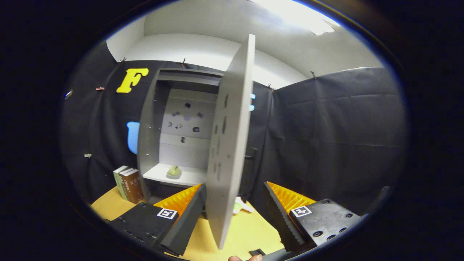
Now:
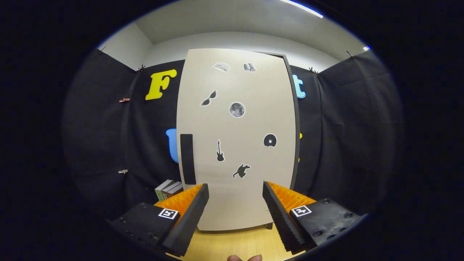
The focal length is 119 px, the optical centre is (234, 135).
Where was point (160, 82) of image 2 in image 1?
[132, 78]
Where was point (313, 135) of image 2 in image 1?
[255, 145]
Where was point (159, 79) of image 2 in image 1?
[132, 75]
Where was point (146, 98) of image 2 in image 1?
[117, 90]
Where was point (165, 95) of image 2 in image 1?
[133, 91]
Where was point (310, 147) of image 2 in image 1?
[251, 155]
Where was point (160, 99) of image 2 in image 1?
[128, 94]
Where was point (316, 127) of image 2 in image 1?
[258, 138]
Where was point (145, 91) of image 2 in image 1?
[117, 84]
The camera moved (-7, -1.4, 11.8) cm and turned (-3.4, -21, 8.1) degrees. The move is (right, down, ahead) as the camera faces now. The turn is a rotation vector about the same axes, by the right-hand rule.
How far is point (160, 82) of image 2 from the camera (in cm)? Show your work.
Match in image 1: (132, 78)
Lens distortion: too large to triangulate
Depth ≈ 61.4 cm
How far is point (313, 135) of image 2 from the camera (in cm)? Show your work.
Match in image 1: (255, 145)
Lens distortion: too large to triangulate
Depth ≈ 77.5 cm
